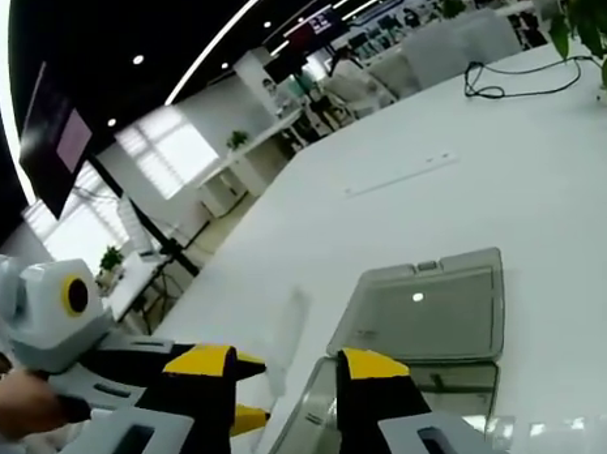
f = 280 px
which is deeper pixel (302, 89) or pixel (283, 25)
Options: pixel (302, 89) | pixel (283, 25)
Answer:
pixel (283, 25)
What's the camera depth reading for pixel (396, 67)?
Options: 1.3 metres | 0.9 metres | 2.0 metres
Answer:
1.3 metres
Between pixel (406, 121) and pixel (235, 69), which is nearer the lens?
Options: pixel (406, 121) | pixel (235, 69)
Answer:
pixel (406, 121)
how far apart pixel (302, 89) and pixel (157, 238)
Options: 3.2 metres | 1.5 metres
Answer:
3.2 metres
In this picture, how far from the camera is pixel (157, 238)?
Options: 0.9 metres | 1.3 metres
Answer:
0.9 metres
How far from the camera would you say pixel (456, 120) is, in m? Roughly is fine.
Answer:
0.5 metres
